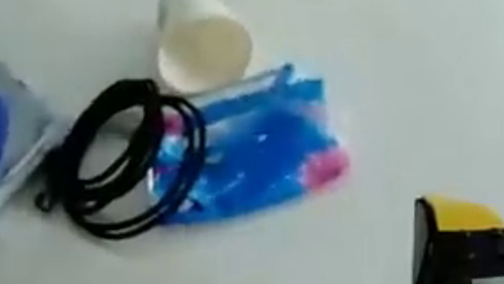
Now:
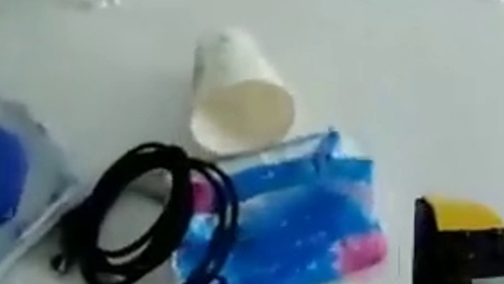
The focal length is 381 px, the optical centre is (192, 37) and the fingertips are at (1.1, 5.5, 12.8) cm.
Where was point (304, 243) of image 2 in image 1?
[269, 161]
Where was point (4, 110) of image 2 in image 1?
out of view
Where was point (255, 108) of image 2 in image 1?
[213, 43]
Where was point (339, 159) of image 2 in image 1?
[293, 83]
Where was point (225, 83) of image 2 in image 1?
[187, 19]
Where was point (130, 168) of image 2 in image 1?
[106, 109]
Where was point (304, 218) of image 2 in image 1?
[263, 136]
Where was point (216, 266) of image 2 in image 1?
[187, 187]
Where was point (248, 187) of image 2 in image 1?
[214, 115]
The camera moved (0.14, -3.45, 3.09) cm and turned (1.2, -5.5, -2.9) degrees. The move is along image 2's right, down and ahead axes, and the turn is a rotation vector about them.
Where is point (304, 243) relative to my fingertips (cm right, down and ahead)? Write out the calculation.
In image 1: (269, 161)
Lens distortion: too large to triangulate
Depth: about 18.7 cm
Right of the camera: about 6.3 cm
Down from the camera: about 11.7 cm
Offset = (right, down, depth) - fingertips = (6.3, 11.7, 18.7) - (1.1, 5.5, 12.8) = (5.2, 6.2, 5.9) cm
Between the fingers? no
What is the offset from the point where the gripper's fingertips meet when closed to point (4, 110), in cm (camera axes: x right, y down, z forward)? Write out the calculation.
In image 1: out of view, so can't triangulate
Depth: about 30.7 cm
Right of the camera: about -16.8 cm
Down from the camera: about 6.5 cm
Offset = (right, down, depth) - fingertips = (-16.8, 6.5, 30.7) - (1.1, 5.5, 12.8) = (-17.9, 1.0, 17.9) cm
Between the fingers? no
